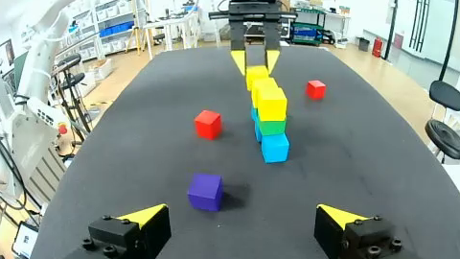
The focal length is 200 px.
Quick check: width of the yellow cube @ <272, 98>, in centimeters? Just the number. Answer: 3.3
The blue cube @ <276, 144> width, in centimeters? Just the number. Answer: 3.5
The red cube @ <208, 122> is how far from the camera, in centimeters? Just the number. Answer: 29.0
